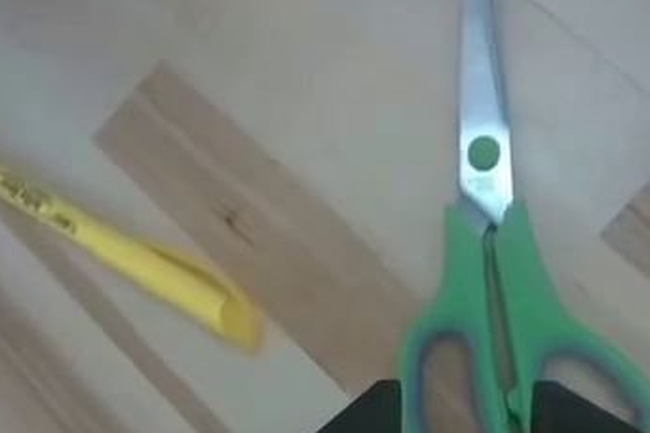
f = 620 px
Query: What three-part shift, in the hand's frame, reaches the scissor blade at (485,168)? Roughly is fine. Don't use digits.
Result: One centimetre right, then three centimetres up, then ten centimetres forward.
Query: How far away along the pointing direction is the scissors from the gripper fingertips? Roughly is fine. Don't use digits.
Result: Eight centimetres.
Query: so is the yellow highlighter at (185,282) left of the tool tip or what
Result: Yep.
Query: left or right of the gripper, the scissors?
Result: Right.
Query: Along the gripper's forward direction, how far do the fingertips have left to the yellow highlighter? Roughly is fine. Don't use digits.
Result: Nine centimetres.
